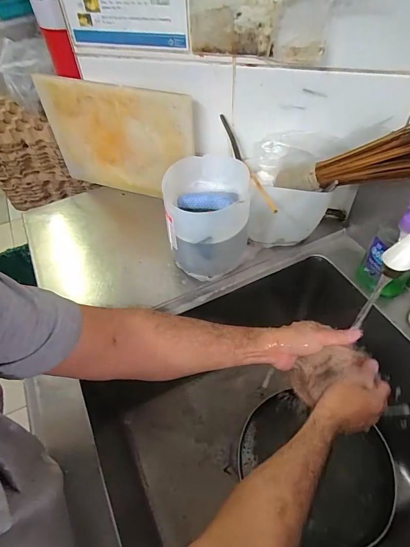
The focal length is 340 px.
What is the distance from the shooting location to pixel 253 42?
534mm

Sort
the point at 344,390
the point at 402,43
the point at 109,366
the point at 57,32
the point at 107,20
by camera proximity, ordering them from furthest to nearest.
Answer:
the point at 57,32, the point at 107,20, the point at 402,43, the point at 344,390, the point at 109,366

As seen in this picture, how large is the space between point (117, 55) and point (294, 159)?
378mm

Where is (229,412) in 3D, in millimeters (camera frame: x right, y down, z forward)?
(58, 328, 794)

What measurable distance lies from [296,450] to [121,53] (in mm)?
688

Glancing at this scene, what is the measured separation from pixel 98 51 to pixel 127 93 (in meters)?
0.084

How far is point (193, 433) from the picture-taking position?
0.769 meters

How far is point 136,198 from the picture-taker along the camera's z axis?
0.839m

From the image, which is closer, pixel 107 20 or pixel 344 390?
pixel 344 390

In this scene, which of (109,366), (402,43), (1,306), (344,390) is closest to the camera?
(1,306)

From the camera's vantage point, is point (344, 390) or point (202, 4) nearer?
point (344, 390)

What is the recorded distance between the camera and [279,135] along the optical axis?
644 millimetres

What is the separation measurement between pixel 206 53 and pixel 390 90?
310 mm

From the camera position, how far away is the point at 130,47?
23.31 inches

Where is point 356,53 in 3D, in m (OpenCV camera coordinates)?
(0.233, -0.337, 0.516)

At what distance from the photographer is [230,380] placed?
0.830 m

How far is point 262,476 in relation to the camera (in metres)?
0.359

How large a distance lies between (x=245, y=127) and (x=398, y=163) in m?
0.290

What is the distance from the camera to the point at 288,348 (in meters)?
0.466

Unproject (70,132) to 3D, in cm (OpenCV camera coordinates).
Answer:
(-30.4, -31.8, 75.7)

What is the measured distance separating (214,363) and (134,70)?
0.544 metres

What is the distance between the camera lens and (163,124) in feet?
2.140

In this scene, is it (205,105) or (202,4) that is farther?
(205,105)
